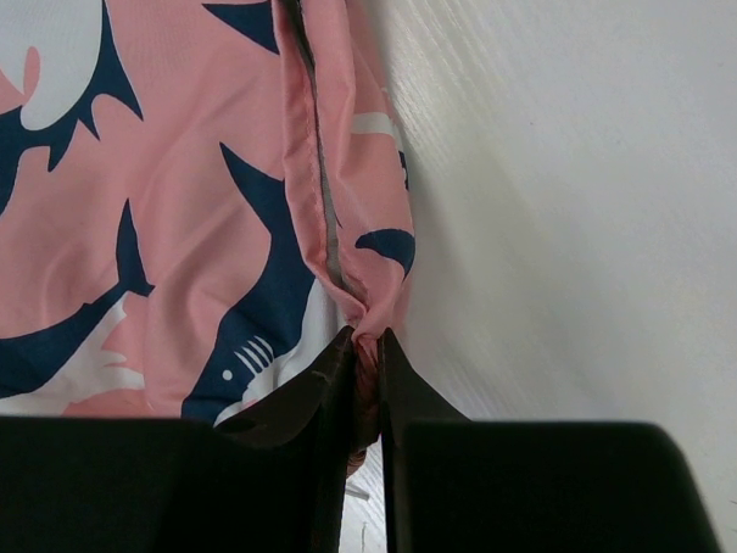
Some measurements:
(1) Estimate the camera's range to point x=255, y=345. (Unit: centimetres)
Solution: 17.0 centimetres, roughly.
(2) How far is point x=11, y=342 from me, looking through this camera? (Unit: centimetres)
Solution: Approximately 18.0 centimetres.
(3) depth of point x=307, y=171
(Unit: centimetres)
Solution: That's 16.6 centimetres.
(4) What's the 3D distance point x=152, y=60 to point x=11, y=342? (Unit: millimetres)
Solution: Around 116 millimetres.
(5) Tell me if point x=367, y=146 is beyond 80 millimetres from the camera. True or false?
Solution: True.
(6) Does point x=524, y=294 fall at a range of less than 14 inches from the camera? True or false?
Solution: True.
